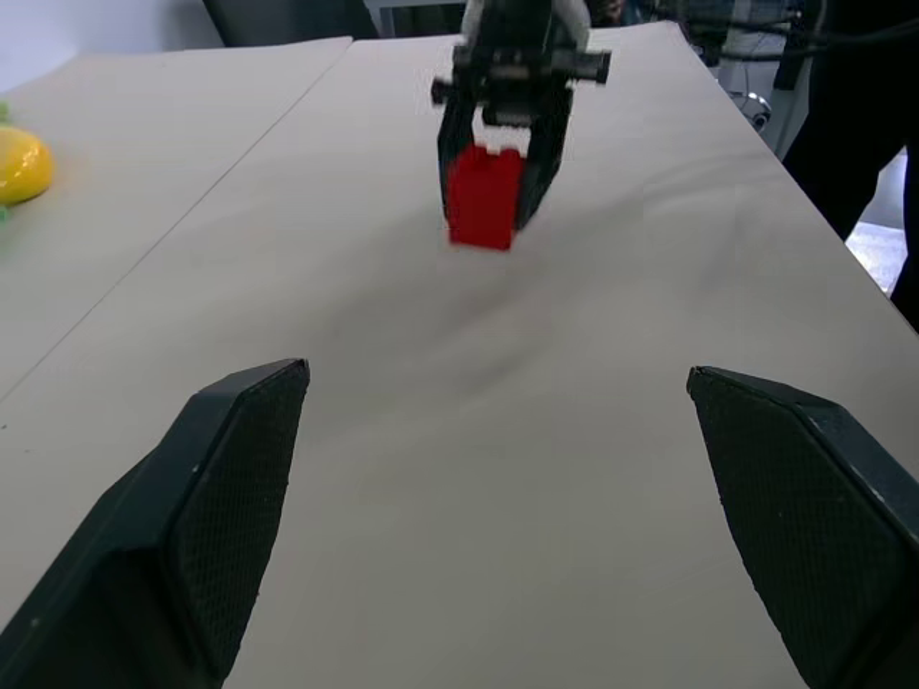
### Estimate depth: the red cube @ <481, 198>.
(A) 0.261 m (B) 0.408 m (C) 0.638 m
(A) 0.261 m

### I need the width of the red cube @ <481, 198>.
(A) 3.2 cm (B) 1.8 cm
(A) 3.2 cm

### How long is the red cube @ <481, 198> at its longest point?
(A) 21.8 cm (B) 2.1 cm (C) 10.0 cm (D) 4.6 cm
(D) 4.6 cm

